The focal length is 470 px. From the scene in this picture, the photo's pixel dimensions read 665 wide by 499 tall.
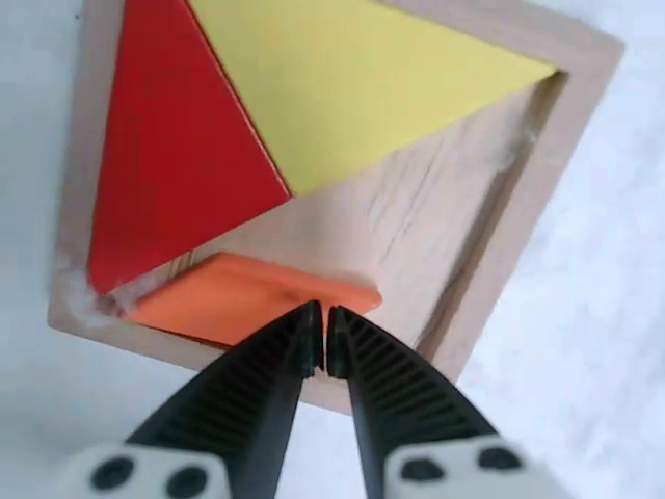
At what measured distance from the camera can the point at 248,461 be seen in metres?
0.078

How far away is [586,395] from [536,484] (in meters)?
0.111

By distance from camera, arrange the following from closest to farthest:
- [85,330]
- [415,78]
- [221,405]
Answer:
[221,405], [415,78], [85,330]

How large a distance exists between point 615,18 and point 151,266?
14.3cm

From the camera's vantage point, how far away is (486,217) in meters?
0.135

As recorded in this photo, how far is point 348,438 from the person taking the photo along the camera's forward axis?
16.7 centimetres

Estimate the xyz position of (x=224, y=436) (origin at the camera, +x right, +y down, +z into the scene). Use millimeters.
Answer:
(-18, 34, 83)

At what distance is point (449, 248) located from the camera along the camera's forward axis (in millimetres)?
141

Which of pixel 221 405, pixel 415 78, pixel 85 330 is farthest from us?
pixel 85 330

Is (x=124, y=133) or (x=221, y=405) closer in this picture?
(x=221, y=405)

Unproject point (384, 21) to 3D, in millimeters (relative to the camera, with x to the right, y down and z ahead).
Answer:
(14, -52, 112)

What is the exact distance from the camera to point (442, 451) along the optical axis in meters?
0.076

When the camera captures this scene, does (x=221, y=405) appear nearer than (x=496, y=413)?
Yes

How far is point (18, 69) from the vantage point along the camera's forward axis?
0.428ft

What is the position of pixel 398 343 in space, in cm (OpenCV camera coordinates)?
(1.7, 2.4, 11.1)

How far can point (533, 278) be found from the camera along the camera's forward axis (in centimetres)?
14.9

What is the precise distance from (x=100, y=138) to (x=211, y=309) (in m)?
0.057

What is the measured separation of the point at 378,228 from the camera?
0.457 feet

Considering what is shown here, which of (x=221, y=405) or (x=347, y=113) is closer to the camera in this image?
(x=221, y=405)

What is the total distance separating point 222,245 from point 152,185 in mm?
26

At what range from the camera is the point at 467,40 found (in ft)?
0.371

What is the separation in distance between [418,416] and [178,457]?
42 mm
